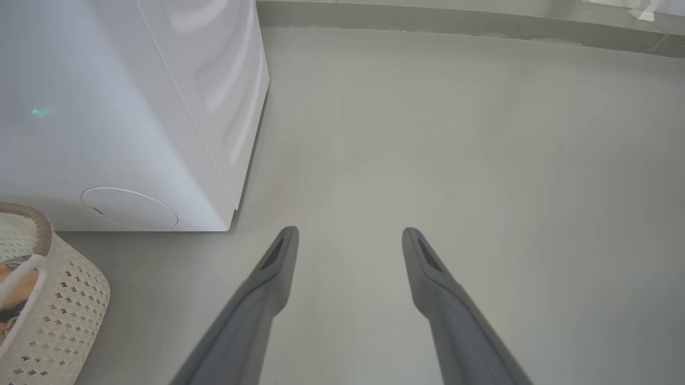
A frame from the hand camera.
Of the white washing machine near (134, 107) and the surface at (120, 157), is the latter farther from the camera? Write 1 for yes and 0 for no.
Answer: 1
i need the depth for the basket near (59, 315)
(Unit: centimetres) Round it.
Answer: ~27 cm
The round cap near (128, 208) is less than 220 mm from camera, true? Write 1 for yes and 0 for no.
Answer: 0
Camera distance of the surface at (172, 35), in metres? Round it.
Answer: ~0.24 m
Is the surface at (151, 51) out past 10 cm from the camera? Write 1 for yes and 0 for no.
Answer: 1
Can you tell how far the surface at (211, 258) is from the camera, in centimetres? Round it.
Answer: ~40 cm
